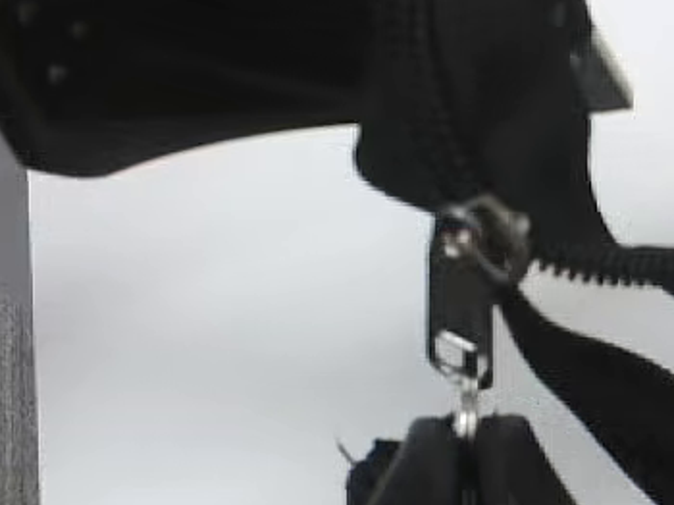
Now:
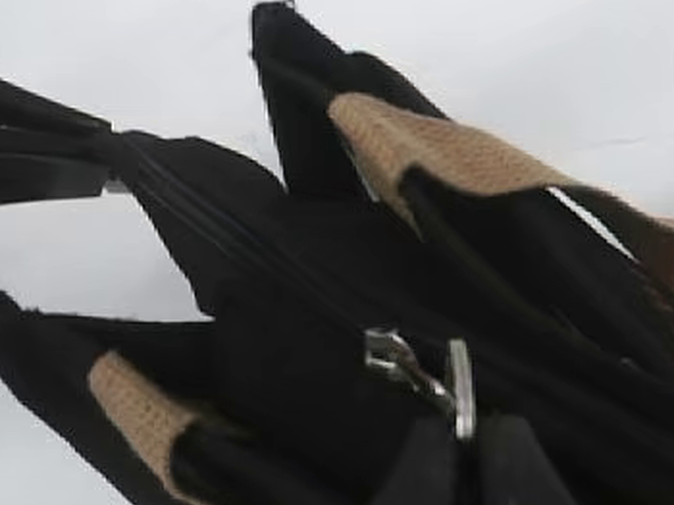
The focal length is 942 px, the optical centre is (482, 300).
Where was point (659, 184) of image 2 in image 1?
out of view
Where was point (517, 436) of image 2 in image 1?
on the gripper
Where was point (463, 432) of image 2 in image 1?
on the gripper
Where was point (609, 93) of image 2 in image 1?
out of view
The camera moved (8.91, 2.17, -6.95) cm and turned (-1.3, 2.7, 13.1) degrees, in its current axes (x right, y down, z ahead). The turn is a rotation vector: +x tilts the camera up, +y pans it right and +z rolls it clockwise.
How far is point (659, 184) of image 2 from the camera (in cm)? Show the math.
Match in image 1: out of view, so can't triangulate
Depth ≈ 36.1 cm
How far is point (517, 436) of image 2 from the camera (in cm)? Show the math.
Match in image 1: it moves with the camera, so can't triangulate
Depth ≈ 11.2 cm
